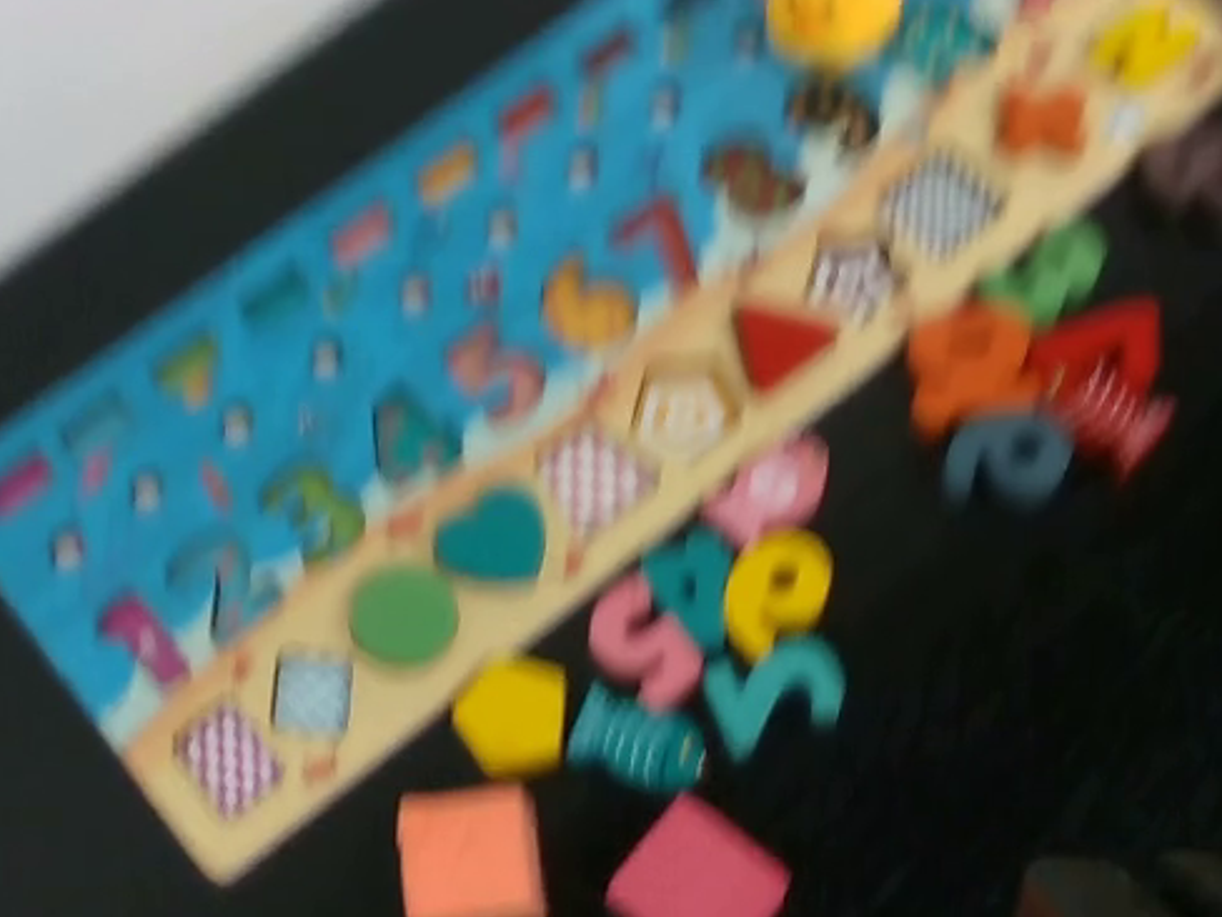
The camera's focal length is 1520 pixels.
What's the z-distance of the small flat yellow pentagon from the camera? (Unit: metres) -> 0.472 m
Depth estimate for the board, please. (Unit: metres) -> 0.518 m
Any idea how wide the small flat yellow pentagon is? (Unit: metres) -> 0.035 m
